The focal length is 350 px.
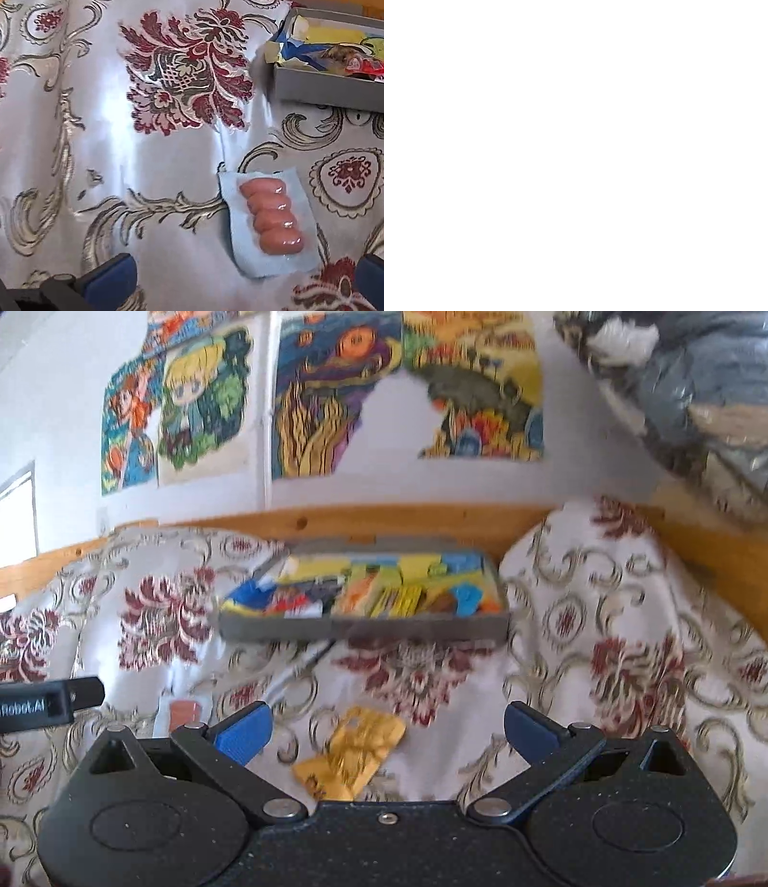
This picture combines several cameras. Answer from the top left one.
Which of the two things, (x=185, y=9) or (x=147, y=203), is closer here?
(x=147, y=203)

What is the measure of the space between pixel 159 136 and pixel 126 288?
17.9 cm

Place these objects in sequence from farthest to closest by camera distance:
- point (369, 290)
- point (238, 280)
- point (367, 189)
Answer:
point (367, 189) → point (238, 280) → point (369, 290)

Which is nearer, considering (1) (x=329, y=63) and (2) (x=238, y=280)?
(2) (x=238, y=280)

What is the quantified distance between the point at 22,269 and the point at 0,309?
144 mm

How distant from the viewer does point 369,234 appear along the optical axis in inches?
8.63

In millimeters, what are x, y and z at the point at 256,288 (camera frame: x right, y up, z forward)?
(40, -87, 209)

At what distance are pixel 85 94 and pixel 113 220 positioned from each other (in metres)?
0.108

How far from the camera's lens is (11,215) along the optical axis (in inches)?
8.65

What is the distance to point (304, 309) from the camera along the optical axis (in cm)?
19.3

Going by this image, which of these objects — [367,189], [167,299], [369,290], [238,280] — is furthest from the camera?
[367,189]

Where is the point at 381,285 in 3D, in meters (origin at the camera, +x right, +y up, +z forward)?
(0.065, -0.046, 0.101)

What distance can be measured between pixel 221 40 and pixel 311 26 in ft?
0.737

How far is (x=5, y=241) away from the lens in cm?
20.5

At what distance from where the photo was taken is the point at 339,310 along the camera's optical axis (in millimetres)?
188

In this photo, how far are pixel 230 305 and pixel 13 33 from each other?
13.72 inches

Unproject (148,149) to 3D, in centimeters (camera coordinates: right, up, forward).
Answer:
(-3.6, 0.6, 28.0)

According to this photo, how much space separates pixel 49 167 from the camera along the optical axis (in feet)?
0.777

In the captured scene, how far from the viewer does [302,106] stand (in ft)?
1.139

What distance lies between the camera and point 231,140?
1.032 feet

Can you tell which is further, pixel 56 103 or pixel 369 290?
pixel 56 103

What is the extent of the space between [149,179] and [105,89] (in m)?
0.085

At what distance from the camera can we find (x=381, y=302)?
0.325 feet
